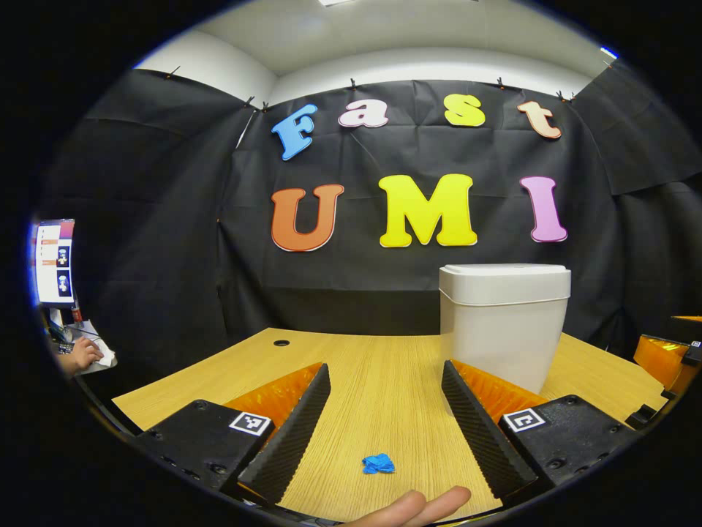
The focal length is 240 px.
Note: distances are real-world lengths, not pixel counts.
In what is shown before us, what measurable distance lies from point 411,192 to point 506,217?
34.8 centimetres

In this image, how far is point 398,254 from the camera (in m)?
0.76

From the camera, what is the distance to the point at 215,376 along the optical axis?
41.9 cm

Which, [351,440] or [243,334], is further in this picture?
[243,334]

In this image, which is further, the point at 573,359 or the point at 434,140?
the point at 434,140

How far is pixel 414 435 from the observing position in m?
0.25

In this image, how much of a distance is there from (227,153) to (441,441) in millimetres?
1297

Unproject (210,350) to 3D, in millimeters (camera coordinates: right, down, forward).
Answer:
(-599, 396, 782)

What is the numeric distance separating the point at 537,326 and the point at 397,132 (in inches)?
35.46

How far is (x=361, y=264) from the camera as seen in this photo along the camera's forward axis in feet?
2.57

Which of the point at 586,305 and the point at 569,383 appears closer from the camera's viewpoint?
the point at 569,383

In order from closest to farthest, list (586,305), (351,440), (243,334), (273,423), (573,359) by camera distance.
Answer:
(273,423) → (351,440) → (573,359) → (586,305) → (243,334)

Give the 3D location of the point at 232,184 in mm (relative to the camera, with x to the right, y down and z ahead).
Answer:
(-539, -393, 893)

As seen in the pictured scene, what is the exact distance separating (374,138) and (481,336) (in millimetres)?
881

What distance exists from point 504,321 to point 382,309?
52.3 centimetres

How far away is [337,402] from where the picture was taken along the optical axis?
365 mm

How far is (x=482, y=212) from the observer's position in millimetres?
685

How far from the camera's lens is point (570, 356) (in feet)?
1.13

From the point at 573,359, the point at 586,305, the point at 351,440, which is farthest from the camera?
the point at 586,305

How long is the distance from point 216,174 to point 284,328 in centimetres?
79.3

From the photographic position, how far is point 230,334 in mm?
879

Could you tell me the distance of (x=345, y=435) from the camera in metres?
0.27

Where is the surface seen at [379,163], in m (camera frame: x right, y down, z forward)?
(0.093, -0.426, 0.802)
